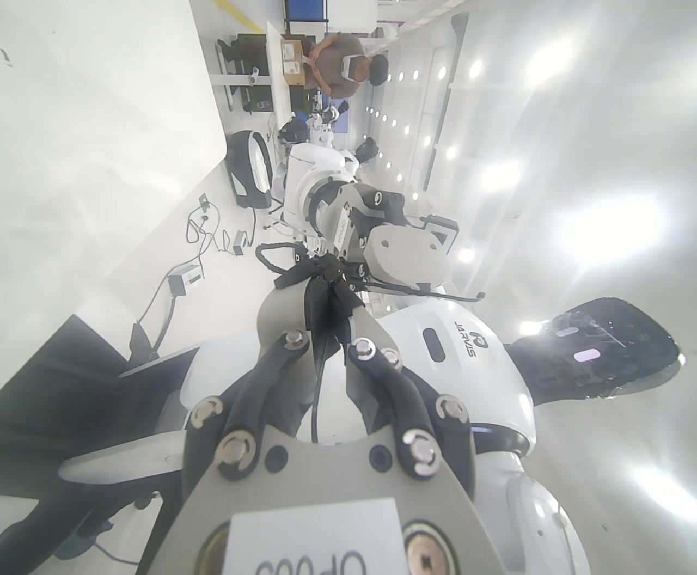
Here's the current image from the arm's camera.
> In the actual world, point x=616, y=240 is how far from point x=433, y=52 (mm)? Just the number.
5198
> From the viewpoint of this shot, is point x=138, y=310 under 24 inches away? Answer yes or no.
No
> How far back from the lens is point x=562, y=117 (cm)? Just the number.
312.4
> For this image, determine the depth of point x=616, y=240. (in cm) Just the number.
273.3
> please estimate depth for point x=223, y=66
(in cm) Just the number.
228.4
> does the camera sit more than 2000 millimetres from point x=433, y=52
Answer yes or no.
Yes
